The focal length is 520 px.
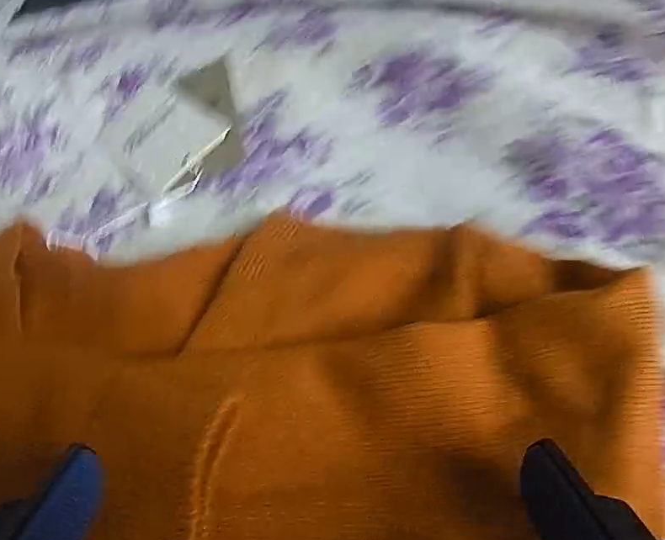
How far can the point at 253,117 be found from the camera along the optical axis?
240mm

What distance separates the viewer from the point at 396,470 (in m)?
0.117

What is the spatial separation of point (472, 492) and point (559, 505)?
28 millimetres

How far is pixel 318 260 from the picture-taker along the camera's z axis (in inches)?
6.58

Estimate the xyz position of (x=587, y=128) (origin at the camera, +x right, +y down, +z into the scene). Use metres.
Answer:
(0.107, -0.060, 0.193)

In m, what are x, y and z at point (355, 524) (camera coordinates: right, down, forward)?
(0.006, 0.058, 0.109)

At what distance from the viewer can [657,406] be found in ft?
0.368

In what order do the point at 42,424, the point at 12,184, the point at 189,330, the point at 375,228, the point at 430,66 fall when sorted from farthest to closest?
the point at 12,184 > the point at 430,66 > the point at 375,228 > the point at 189,330 > the point at 42,424

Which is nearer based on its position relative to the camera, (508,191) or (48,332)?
(48,332)

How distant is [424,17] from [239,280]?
175mm

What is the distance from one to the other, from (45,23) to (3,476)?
0.378 meters

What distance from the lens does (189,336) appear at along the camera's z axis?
0.159 m

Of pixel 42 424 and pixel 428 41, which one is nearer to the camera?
pixel 42 424

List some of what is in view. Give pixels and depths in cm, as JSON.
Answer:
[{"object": "sweater", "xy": [311, 444], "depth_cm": 12.4}]

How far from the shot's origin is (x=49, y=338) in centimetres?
16.7

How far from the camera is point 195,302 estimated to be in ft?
0.544

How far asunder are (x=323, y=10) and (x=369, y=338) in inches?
8.07

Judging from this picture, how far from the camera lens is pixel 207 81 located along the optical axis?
0.848ft
